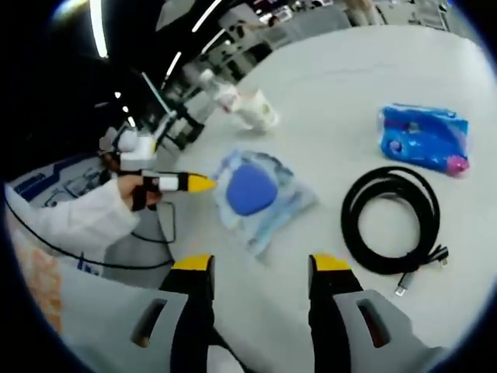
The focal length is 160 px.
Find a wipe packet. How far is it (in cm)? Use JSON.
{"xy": [254, 229], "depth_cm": 21.5}
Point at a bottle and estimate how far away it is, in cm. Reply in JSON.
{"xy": [220, 89], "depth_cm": 30.0}
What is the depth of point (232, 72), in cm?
378.3
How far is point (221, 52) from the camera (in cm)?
341.0
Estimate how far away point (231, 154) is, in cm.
33.0
